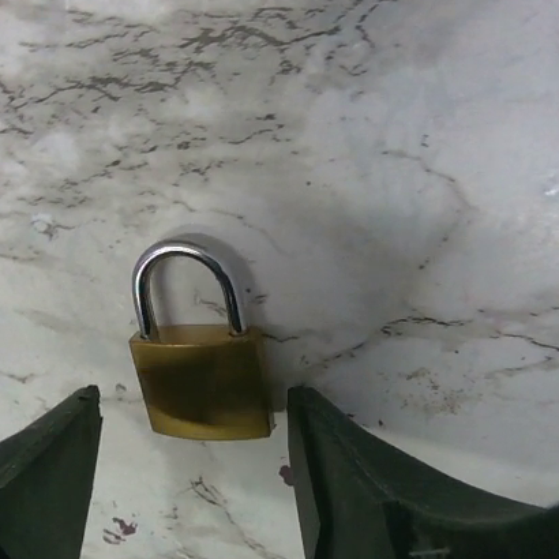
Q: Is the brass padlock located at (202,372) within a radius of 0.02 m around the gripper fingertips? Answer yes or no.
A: yes
